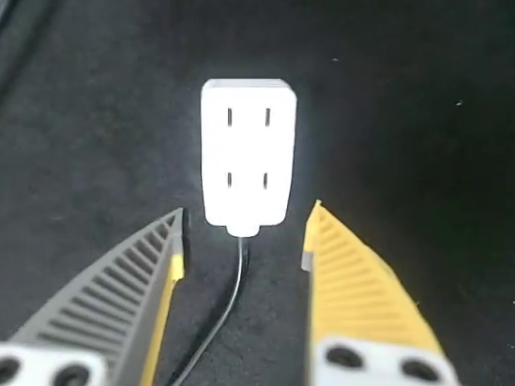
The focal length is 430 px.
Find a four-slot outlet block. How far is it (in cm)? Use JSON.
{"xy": [249, 152], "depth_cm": 13.5}
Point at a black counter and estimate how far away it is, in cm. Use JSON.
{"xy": [408, 49], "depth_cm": 14.2}
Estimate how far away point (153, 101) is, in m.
0.153
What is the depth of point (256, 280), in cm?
17.9
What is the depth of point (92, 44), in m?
0.147
